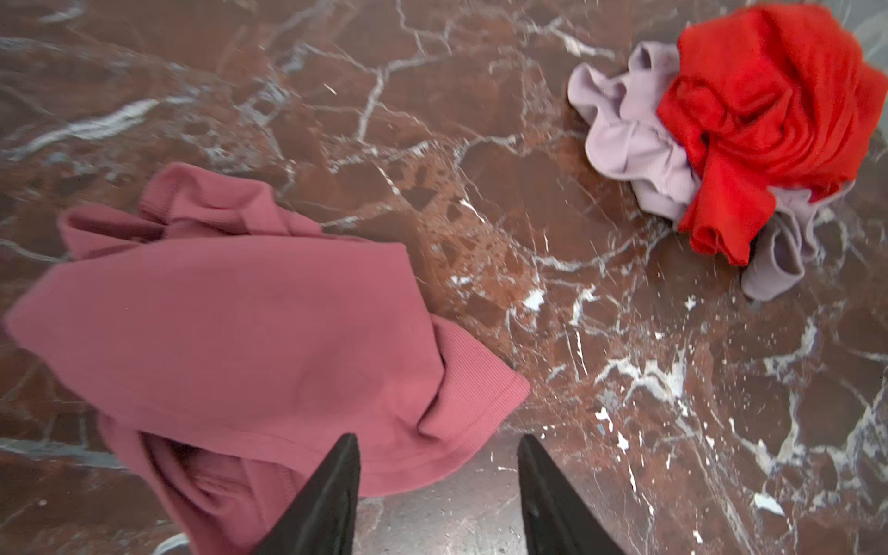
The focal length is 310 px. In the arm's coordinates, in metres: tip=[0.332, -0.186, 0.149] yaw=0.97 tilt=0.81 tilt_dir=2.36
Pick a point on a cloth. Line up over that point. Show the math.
Cloth: pixel (250, 317)
Going straight down, the gripper lands at: (407, 422)
Error right in the picture ≈ -0.093 m
Error up in the picture ≈ 0.055 m
Picture right, in the arm's axes = (cos(yaw), sin(yaw)) = (cos(0.97), sin(0.97)) = (0.565, 0.825)
Picture up, in the arm's axes = (-sin(yaw), cos(yaw)) = (-0.825, 0.565)
Move = error right × picture right + error up × picture up = -0.093 × (0.565, 0.825) + 0.055 × (-0.825, 0.565) = (-0.098, -0.046) m
Goal = tip + move = (0.332, -0.186) + (-0.098, -0.046) = (0.234, -0.232) m
Distance to move = √((-0.098)² + (-0.046)²) = 0.108 m
Lined up already (within 0.02 m)? 0.108 ≥ 0.02, so no
